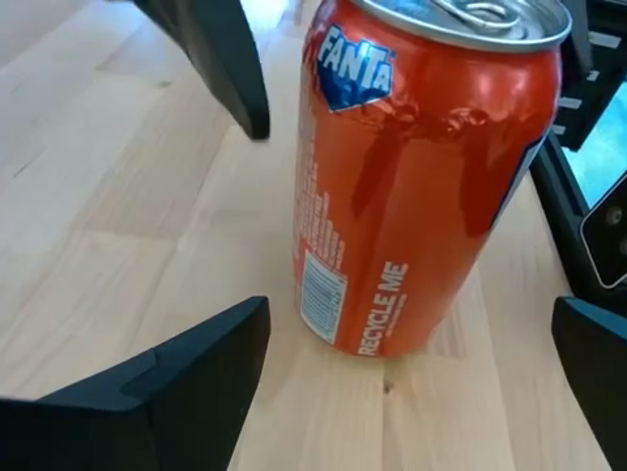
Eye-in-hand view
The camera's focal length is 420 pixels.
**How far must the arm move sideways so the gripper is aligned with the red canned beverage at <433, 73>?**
0.3 cm to the right

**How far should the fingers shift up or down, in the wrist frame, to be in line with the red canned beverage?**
5.8 cm up

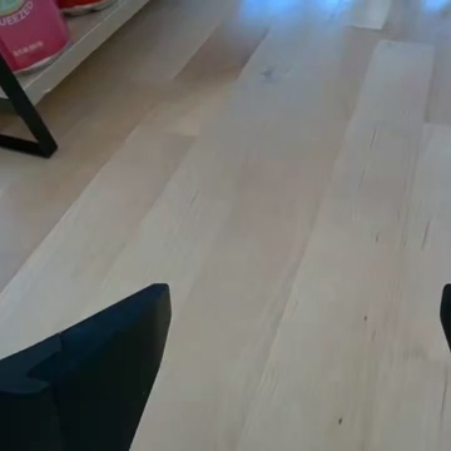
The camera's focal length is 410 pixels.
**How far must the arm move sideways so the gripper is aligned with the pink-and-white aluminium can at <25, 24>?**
14.2 cm to the left

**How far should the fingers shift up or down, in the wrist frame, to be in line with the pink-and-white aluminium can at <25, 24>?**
8.6 cm up

